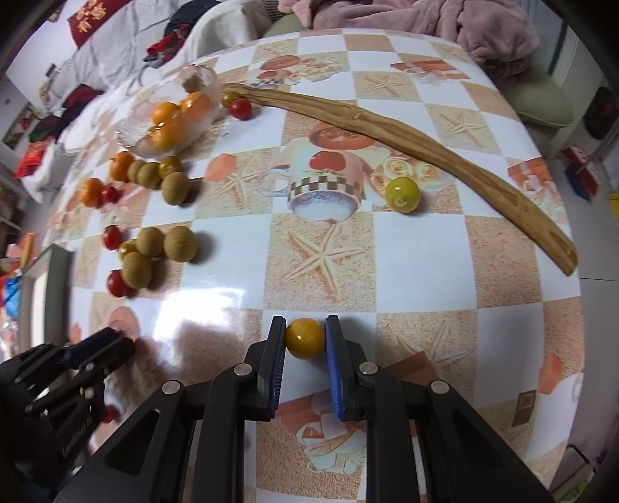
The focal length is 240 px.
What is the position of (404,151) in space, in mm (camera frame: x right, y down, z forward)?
(74, -83, 150)

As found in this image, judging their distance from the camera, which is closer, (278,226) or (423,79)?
(278,226)

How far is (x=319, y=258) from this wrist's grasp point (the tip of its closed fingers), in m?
0.043

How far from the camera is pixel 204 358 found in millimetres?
136

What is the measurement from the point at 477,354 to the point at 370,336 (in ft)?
0.234

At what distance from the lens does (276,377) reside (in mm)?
73

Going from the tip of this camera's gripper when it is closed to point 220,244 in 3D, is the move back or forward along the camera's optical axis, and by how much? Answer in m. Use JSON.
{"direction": "forward", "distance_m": 0.028}

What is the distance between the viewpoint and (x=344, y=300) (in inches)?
5.20

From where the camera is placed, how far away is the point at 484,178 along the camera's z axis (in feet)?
0.414

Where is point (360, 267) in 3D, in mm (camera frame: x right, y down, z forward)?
(33, 2, 136)

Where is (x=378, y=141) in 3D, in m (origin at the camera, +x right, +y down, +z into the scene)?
(0.058, -0.095, 0.160)

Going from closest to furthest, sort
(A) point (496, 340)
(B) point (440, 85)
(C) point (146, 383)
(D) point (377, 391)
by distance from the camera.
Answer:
(D) point (377, 391) < (A) point (496, 340) < (C) point (146, 383) < (B) point (440, 85)

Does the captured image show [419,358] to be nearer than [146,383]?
Yes

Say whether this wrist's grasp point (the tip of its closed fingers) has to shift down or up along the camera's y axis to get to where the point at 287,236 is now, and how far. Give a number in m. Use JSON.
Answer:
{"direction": "up", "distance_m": 0.054}

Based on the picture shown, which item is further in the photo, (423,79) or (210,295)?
(423,79)

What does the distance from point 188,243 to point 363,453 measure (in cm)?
17.0

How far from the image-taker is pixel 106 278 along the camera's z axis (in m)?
0.174

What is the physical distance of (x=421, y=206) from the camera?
0.140 metres

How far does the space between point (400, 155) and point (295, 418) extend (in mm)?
190

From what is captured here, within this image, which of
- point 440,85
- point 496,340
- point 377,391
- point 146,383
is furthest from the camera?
point 440,85

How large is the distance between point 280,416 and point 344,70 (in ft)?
1.057

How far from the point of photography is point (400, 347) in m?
0.119

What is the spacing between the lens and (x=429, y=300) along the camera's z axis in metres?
0.123

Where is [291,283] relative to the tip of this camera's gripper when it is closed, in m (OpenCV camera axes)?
(-0.009, -0.025, 0.011)

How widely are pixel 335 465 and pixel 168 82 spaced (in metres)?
0.395

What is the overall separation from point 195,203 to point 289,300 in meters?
0.112

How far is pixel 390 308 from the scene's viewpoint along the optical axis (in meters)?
0.126
